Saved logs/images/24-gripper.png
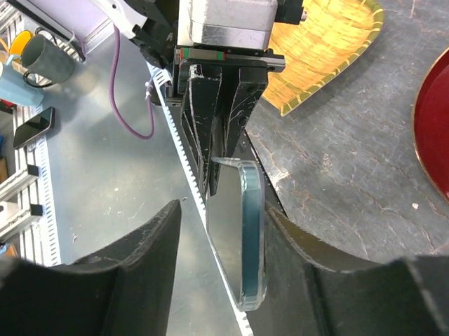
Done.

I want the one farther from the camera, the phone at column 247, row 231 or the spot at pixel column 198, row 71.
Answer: the spot at pixel column 198, row 71
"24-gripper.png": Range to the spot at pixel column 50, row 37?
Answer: 73.6cm
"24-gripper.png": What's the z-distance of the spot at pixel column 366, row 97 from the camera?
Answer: 39.5cm
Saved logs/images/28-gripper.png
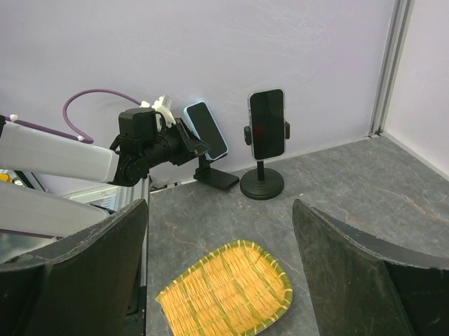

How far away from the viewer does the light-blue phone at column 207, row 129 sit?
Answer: 70.6cm
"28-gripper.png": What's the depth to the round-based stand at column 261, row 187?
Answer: 67.9cm
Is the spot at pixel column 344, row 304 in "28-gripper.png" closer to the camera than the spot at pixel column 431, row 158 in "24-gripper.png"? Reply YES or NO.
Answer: YES
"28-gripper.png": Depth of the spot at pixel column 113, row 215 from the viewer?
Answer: 12.0cm
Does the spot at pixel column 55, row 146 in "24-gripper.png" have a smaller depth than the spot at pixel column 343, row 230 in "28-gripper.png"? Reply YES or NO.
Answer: NO
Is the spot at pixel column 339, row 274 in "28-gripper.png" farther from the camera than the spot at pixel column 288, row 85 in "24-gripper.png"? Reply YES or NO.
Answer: NO
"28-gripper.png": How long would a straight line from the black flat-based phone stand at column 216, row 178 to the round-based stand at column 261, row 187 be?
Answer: 12.6cm
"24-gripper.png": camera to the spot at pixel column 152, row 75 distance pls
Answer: 59.1cm
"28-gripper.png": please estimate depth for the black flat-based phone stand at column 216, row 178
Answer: 73.0cm
